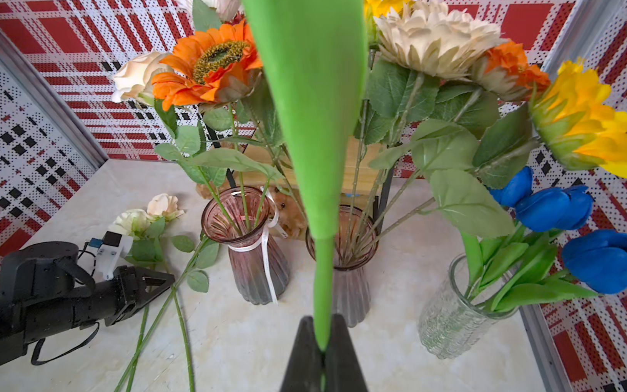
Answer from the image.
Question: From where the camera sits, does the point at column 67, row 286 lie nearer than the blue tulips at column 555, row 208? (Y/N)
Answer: N

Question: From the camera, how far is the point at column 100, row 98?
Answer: Its depth is about 0.715 m.

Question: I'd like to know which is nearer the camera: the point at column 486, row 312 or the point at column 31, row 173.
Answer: The point at column 486, row 312 sits closer.

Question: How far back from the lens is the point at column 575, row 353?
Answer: Maybe 0.428 m.

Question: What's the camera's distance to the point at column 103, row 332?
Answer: About 0.505 m.

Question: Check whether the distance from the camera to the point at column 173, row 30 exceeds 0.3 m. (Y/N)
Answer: Y

